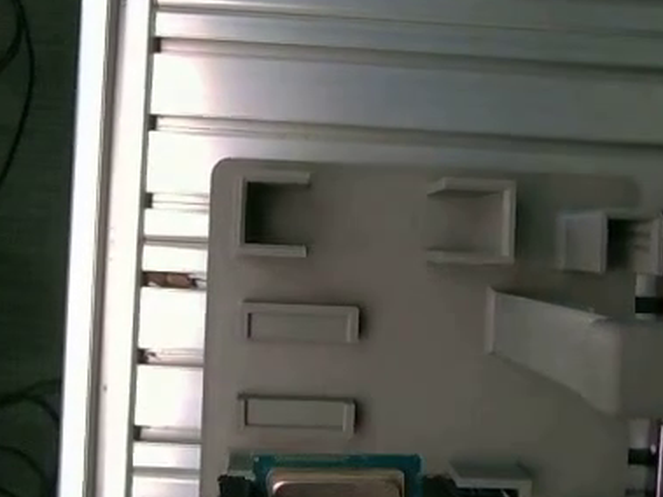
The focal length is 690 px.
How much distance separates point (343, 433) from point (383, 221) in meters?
0.106

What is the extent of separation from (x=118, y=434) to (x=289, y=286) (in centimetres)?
11.7

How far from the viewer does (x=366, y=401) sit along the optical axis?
1.155 ft

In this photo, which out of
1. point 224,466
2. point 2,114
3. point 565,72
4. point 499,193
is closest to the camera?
point 499,193

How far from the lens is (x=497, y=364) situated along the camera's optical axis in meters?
0.357

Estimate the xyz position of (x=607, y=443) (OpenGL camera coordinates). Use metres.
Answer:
(0.141, -0.100, -0.364)

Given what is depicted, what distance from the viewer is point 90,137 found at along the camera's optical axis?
13.52 inches

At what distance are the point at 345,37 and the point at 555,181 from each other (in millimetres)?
129

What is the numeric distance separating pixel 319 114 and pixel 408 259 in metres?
0.087

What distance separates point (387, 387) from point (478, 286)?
6.9 cm

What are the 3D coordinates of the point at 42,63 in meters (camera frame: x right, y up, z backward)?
(-0.494, 0.316, -1.146)

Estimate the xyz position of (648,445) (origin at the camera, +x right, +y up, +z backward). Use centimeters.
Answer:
(16.4, -10.2, -37.0)

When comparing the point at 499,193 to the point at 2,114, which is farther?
the point at 2,114

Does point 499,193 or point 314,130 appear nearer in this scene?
point 499,193

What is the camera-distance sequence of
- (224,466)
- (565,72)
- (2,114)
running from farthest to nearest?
1. (2,114)
2. (565,72)
3. (224,466)

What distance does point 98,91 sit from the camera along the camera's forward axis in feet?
1.124

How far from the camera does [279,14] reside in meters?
0.352

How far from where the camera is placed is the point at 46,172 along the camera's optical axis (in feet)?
3.780

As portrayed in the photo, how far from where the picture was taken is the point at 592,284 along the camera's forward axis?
1.185ft

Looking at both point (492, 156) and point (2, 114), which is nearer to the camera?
point (492, 156)

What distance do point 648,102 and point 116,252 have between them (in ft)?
0.938

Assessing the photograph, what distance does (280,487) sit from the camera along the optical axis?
149 mm

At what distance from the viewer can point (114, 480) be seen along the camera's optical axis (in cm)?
35.0
